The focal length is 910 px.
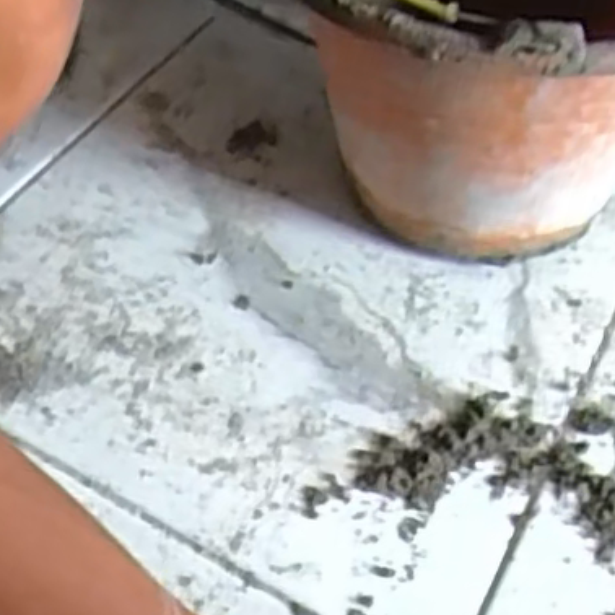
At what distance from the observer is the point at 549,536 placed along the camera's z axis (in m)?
0.504

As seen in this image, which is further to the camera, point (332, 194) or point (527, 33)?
point (332, 194)

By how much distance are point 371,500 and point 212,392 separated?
0.116 metres

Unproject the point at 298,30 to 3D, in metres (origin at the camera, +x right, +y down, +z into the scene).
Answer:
(-0.008, -0.263, 0.854)

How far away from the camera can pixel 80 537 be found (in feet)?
0.988

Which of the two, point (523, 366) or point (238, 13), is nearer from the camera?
point (523, 366)

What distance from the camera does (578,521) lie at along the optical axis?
50.7 cm

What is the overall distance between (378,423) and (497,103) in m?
0.198

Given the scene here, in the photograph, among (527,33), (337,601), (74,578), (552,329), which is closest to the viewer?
(74,578)

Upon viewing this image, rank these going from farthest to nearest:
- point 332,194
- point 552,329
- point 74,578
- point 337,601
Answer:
point 332,194 → point 552,329 → point 337,601 → point 74,578

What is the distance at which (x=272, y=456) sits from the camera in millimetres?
530

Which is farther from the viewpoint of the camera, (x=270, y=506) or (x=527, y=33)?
(x=270, y=506)

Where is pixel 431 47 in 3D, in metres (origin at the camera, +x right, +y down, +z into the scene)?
(0.061, -0.127, 0.440)

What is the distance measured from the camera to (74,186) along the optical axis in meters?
0.649

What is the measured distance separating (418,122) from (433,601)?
0.258 metres

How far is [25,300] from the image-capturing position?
0.592 meters

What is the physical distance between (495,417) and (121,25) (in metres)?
0.457

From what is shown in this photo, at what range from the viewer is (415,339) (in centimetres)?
58.2

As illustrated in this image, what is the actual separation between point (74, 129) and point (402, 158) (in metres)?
0.269

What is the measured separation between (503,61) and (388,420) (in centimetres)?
22.0

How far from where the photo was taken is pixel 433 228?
588mm

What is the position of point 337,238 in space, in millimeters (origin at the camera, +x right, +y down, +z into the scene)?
(21, -48, 625)

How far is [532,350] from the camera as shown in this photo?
0.576 m
